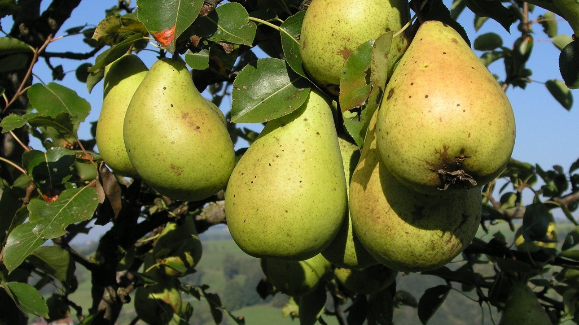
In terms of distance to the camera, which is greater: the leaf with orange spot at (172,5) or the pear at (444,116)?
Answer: leaf with orange spot
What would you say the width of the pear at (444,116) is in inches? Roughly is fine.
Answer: 3
